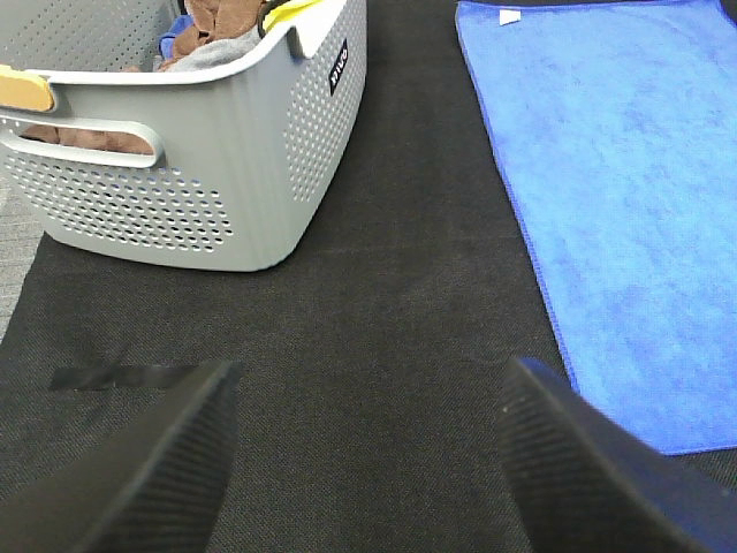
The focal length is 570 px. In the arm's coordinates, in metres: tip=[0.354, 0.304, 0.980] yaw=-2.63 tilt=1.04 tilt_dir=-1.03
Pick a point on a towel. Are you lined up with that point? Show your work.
Towel: at (622, 197)
Where the gripper would land, going straight down: below the image
Offset right in the image ≈ 0.220 m
Offset up in the image ≈ 0.301 m
Image right, in the arm's axes = (cos(yaw), sin(yaw)) = (cos(-2.63), sin(-2.63)) = (-0.872, -0.490)
Image up, in the arm's axes = (-sin(yaw), cos(yaw)) = (0.490, -0.872)
Move = offset right × image right + offset up × image up = 0.220 × (-0.872, -0.490) + 0.301 × (0.490, -0.872) = (-0.044, -0.370) m
New position = tip + move = (0.354, 0.304) + (-0.044, -0.370) = (0.310, -0.066) m
Length of the move = √((-0.044)² + (-0.370)²) = 0.373 m
Lined up (within 0.02 m)? 0.373 ≥ 0.02, so no
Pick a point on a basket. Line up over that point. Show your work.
Basket: at (209, 150)
Where the gripper would land, going straight down: below the image
Offset right in the image ≈ -0.101 m
Offset up in the image ≈ 0.224 m
Image right, in the arm's axes = (cos(yaw), sin(yaw)) = (cos(-2.63), sin(-2.63)) = (-0.872, -0.490)
Image up, in the arm's axes = (-sin(yaw), cos(yaw)) = (0.490, -0.872)
Move = offset right × image right + offset up × image up = -0.101 × (-0.872, -0.490) + 0.224 × (0.490, -0.872) = (0.198, -0.146) m
New position = tip + move = (0.354, 0.304) + (0.198, -0.146) = (0.552, 0.158) m
Length of the move = √(0.198² + (-0.146)²) = 0.246 m
Already lined up (within 0.02 m)? 0.246 ≥ 0.02, so no
